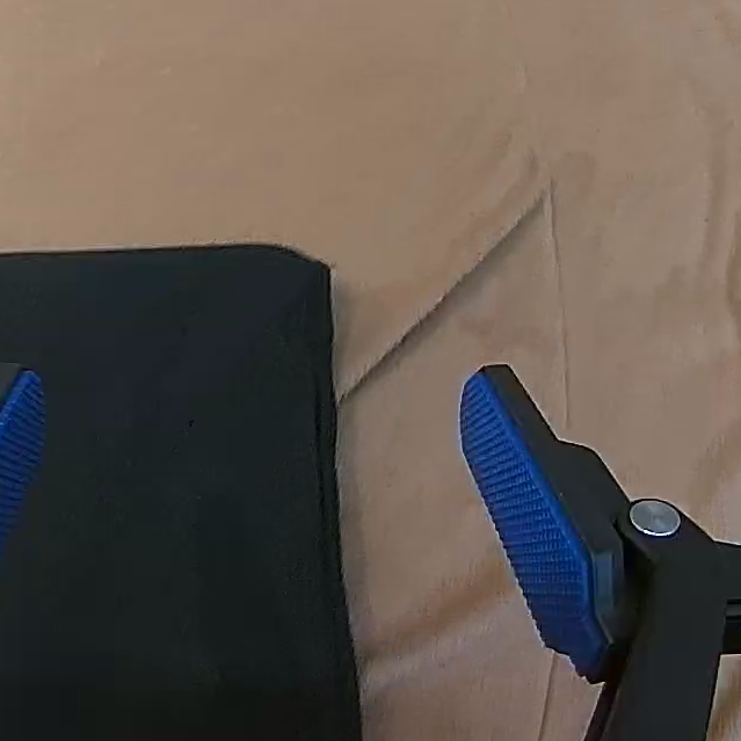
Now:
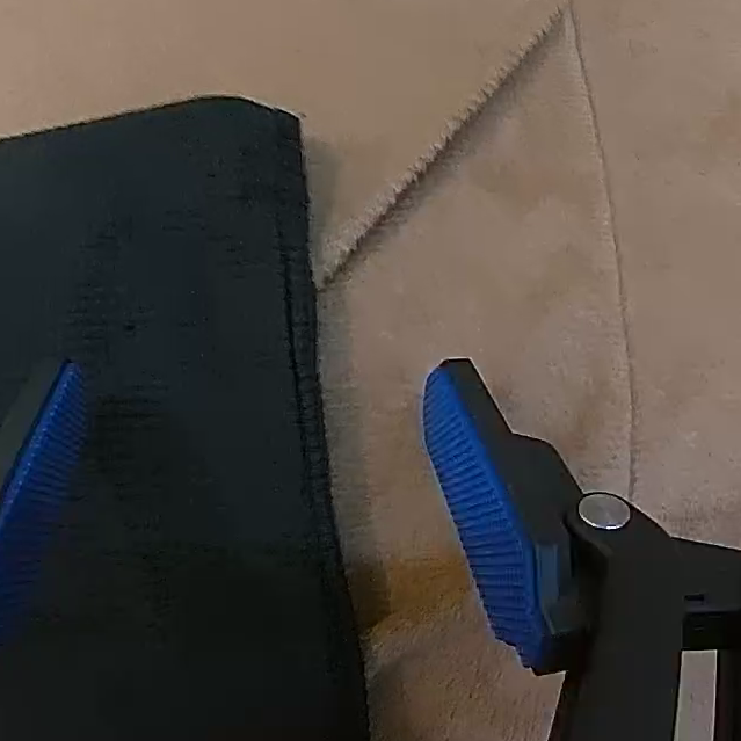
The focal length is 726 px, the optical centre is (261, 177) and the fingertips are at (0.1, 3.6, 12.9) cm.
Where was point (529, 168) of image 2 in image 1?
[504, 322]
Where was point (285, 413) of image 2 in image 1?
[302, 495]
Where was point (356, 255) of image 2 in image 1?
[367, 381]
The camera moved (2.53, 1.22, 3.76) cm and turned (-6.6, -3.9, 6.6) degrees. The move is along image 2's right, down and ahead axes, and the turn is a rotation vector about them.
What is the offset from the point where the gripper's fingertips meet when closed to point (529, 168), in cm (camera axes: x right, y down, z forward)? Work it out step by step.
Match in image 1: (504, 322)
Lens distortion: too large to triangulate
Estimated depth ≈ 16.1 cm
Right of the camera ≈ 6.2 cm
Down from the camera ≈ -0.2 cm
From the fingertips = (right, down, depth) − fingertips = (6.2, -0.2, 16.1) − (0.1, 3.6, 12.9) = (6.1, -3.8, 3.2) cm
Between the fingers? no
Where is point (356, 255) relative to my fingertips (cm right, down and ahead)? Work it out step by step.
Match in image 1: (367, 381)
Lens distortion: small
Corrected for the turn = (367, 381) rotated by (6.6, 3.9, -6.6) degrees = (433, 279)
Disparity in x = 433 − 356 = 77 px
Pixels from centre = 433 − 261 = 172 px
Depth = (focal length × move right − pixels from centre × move ahead) / disparity = (726 × 2.53 − 172 × 3.76) / 77 = (1836.78 − 646.72) / 77 = 1190.06 / 77 = 15.5 cm
Right of the camera = (x − centre x) × depth / focal length = (356 − 261) × 15.5 / 726 = 2.0 cm
Down from the camera = (y − centre y) × depth / focal length = (255 − 177) × 15.5 / 726 = 1.7 cm
From the fingertips = (right, down, depth) − fingertips = (2.0, 1.7, 15.5) − (0.1, 3.6, 12.9) = (1.9, -1.9, 2.6) cm
Between the fingers? no
